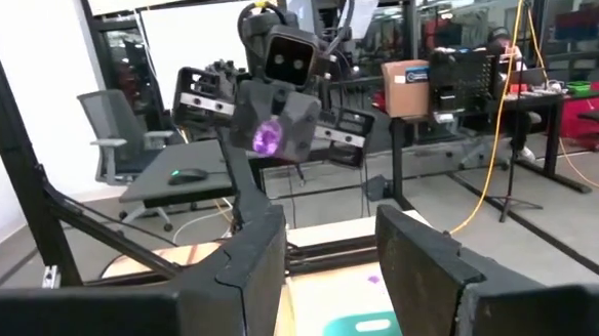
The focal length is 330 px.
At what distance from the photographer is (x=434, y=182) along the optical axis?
10.004 feet

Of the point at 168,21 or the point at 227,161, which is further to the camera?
the point at 168,21

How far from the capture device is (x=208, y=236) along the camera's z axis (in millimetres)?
2567

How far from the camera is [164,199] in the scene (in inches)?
40.85

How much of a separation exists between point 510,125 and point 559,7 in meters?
2.047

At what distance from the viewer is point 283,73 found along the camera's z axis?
1.058 feet

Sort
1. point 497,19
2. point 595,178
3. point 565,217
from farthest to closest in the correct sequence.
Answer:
point 497,19, point 595,178, point 565,217

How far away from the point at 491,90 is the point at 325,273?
210.4cm

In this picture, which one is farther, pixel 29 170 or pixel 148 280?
pixel 148 280

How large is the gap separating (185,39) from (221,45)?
31.1 cm

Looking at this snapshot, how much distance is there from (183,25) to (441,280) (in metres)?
3.248

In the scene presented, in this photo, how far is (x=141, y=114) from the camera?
3.419m

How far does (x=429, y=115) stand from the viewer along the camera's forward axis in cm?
224.6

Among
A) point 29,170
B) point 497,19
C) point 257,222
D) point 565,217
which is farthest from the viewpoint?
point 497,19

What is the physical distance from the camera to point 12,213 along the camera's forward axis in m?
2.822

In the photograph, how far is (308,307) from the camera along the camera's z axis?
593 millimetres

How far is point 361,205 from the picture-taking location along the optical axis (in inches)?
108.99

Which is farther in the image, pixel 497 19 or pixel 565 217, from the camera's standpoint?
pixel 497 19

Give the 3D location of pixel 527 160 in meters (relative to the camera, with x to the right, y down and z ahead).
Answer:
(2.241, -0.076, 3.195)

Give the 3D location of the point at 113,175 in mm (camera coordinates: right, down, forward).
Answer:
(-1449, 59, 2576)

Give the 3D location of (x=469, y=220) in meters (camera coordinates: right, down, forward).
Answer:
(1.227, 0.382, 2.375)

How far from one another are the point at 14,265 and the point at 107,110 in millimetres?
1348

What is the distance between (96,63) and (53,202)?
333.5cm
